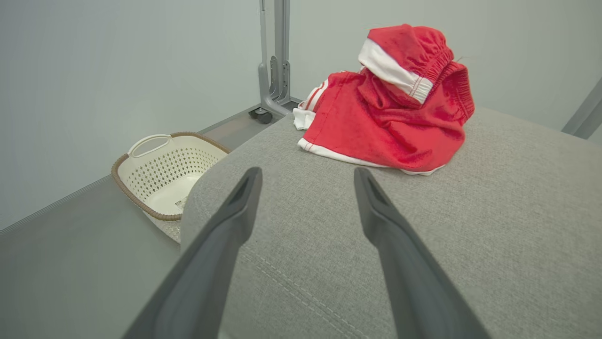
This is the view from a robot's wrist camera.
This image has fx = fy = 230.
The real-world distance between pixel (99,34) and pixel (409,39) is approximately 24.8 inches.
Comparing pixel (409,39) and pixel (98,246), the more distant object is pixel (98,246).
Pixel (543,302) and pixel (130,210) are 30.0 inches apart.
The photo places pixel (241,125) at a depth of 39.4 inches.
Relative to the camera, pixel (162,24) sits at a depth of 22.5 inches.
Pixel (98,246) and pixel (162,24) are 22.2 inches apart.
